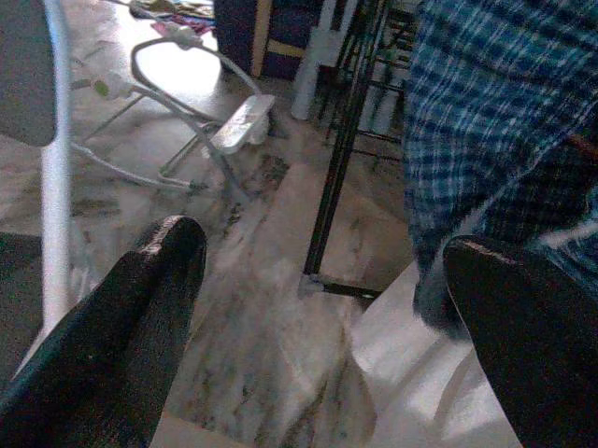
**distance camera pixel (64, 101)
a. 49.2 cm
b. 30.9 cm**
b.

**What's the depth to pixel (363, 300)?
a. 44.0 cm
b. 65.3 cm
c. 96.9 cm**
c.

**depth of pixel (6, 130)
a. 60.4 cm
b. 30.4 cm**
b.

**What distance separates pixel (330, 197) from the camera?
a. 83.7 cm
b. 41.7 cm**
a.

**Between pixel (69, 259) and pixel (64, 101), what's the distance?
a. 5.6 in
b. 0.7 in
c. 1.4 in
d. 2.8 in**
a.

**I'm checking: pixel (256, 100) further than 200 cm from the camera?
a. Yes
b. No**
b.

